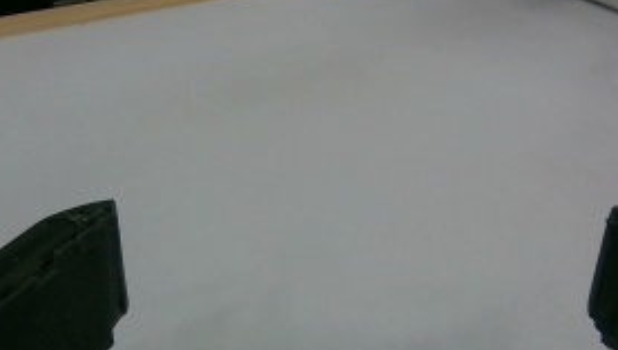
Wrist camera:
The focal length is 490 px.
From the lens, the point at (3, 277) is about 0.064 m away.
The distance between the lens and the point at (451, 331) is 0.170 m.
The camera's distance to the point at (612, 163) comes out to 0.248 m.
